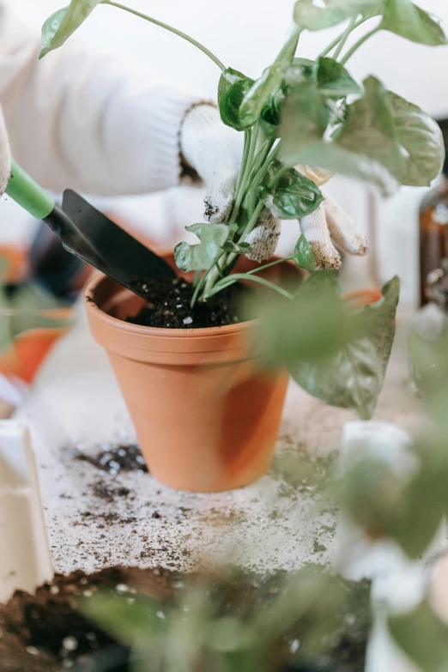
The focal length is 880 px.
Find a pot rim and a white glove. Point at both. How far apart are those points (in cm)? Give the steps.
Pot rim: at (156, 329), depth ≈ 64.5 cm
White glove: at (221, 182), depth ≈ 65.0 cm
Difference across the image ≈ 11.9 cm
Depth difference = 65.0 − 64.5 = 0.5 cm
Total distance = √(difference across the image² + depth difference²) = √(11.9² + 0.5²) = 11.9 cm
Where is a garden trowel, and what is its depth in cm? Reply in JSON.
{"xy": [88, 233], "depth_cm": 72.7}
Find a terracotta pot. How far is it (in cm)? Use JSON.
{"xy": [191, 391], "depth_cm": 67.1}
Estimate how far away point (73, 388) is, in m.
0.907
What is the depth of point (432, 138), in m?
0.552
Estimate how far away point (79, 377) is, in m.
0.932
